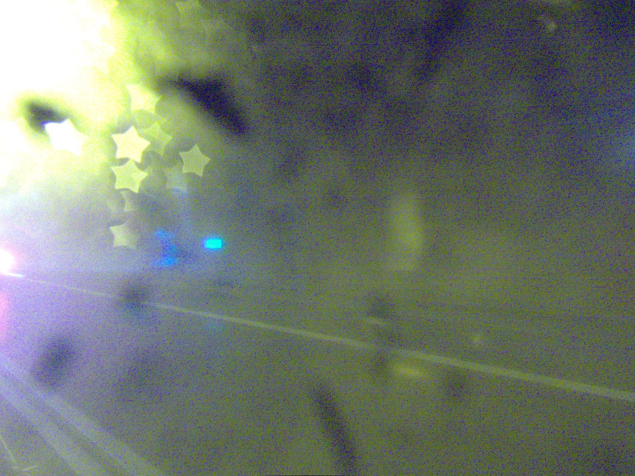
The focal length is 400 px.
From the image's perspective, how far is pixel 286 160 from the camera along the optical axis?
12.1 meters

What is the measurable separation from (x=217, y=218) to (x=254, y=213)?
2135 mm

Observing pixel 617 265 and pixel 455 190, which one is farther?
pixel 455 190

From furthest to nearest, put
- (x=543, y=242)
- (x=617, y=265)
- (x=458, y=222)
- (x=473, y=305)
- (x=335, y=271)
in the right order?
(x=335, y=271) > (x=458, y=222) > (x=473, y=305) > (x=543, y=242) > (x=617, y=265)

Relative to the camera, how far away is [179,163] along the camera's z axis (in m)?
15.6

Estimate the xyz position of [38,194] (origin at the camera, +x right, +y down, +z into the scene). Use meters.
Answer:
(-14.52, -2.19, 20.36)

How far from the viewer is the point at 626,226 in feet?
23.1

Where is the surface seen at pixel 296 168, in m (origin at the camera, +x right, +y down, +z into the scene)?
(-0.64, -2.04, 11.95)

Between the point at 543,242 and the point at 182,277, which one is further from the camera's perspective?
the point at 182,277

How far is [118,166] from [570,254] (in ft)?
57.8

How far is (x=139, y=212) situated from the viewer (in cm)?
1891

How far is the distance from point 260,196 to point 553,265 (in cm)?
865

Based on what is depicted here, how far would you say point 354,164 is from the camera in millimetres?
10586

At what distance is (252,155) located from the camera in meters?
12.9

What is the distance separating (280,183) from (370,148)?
3463 mm

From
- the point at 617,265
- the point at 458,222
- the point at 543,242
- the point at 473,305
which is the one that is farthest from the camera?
the point at 458,222

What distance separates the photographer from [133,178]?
1826 cm

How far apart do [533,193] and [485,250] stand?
1.44m

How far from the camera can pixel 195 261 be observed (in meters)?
15.7

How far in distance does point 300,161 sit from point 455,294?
575 centimetres

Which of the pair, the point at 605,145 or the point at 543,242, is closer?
the point at 605,145

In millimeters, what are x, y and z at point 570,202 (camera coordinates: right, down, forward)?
(4816, -662, 7599)

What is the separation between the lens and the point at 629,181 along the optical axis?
698 cm
